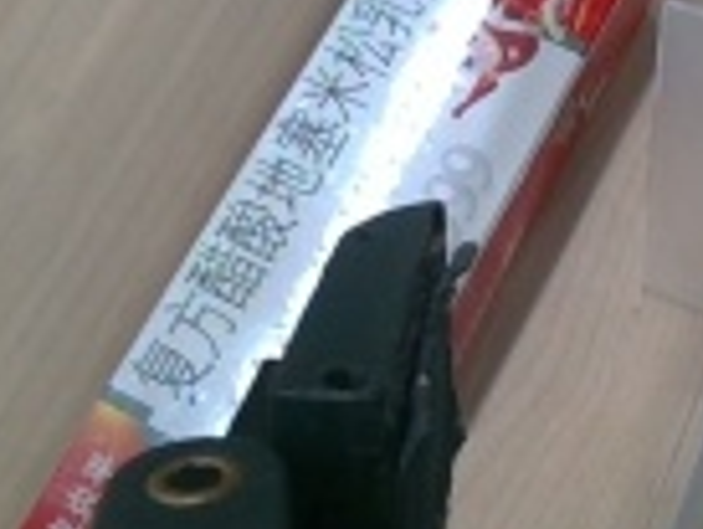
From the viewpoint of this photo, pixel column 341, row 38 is 18.2 cm away.
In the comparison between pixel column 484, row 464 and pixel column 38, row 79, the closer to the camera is pixel column 484, row 464.
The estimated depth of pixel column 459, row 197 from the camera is 17.1 cm.
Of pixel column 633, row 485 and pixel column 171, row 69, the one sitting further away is pixel column 171, row 69.
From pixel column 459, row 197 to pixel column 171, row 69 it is 7.4 cm.
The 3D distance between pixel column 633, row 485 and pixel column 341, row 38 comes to 8.7 cm.
